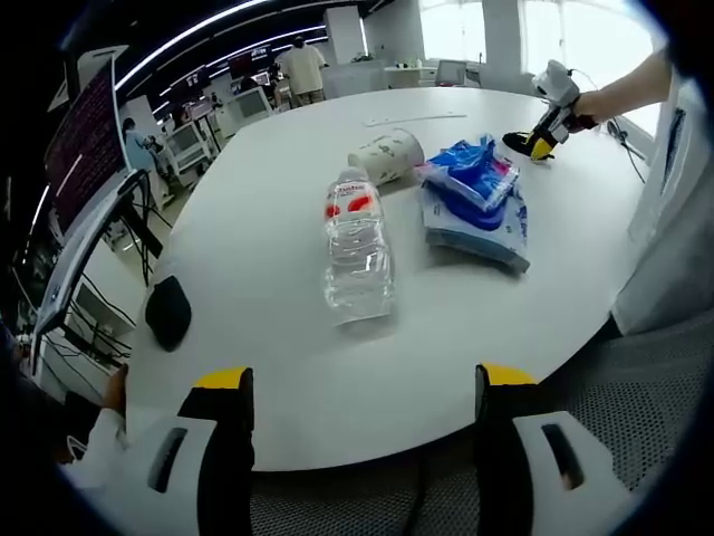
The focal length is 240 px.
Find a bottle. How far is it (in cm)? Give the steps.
Location: (358, 278)
Opposite edges: (328, 245), (388, 245)
Size in the image = 388 - 328 = 60 px
Physical size ≈ 4.7 cm
Distance from the camera = focal length × physical size / size in the image = 240 × 4.7 / 60 = 18.8 cm
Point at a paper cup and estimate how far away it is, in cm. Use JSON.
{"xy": [387, 156], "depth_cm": 26.5}
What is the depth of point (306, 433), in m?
0.130
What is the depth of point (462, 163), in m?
0.237
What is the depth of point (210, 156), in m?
2.059
